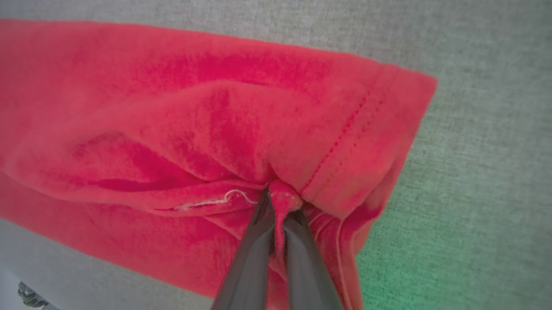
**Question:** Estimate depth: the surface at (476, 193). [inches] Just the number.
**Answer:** 3.0

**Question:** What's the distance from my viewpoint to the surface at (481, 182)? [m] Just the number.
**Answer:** 0.076

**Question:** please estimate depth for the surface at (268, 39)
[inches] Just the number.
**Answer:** 3.7

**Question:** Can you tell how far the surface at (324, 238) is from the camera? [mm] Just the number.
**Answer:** 84

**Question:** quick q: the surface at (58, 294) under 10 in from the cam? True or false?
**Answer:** True.

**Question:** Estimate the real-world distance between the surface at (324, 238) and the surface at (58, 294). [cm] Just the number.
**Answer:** 18.6

